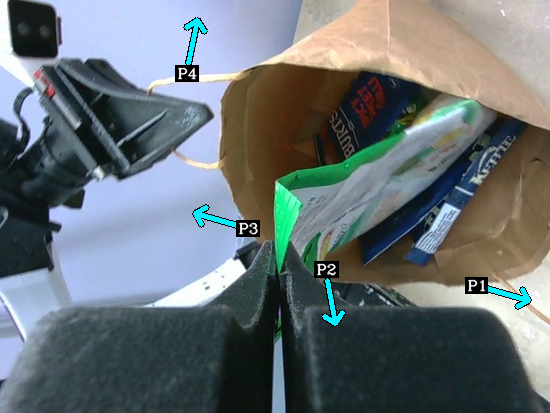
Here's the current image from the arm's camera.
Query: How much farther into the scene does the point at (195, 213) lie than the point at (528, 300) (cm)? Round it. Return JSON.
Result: {"estimate_cm": 44}
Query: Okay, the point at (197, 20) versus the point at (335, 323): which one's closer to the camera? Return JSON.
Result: {"estimate": "point at (335, 323)"}
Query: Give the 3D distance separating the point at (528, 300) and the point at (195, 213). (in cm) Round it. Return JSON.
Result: {"estimate_cm": 65}
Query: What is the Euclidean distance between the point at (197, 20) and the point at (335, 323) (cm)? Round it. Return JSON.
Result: {"estimate_cm": 73}
